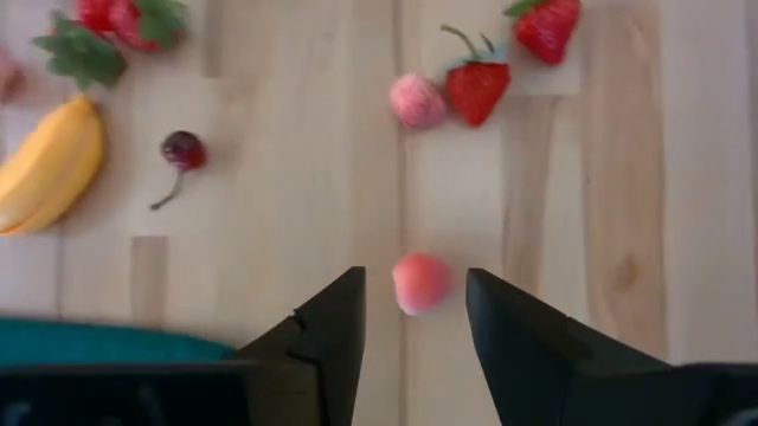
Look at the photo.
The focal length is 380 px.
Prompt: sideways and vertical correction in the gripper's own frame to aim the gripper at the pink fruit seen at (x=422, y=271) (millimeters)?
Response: 9 to the right / 35 down

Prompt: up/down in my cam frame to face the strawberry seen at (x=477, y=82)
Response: up

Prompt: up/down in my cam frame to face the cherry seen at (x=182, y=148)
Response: up

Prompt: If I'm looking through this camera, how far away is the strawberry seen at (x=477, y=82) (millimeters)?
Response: 195

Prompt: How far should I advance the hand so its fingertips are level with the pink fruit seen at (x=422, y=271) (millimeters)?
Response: 74

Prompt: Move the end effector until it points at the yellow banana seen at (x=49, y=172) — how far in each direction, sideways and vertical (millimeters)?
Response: 188 to the left / 9 up

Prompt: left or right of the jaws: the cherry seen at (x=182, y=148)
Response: left

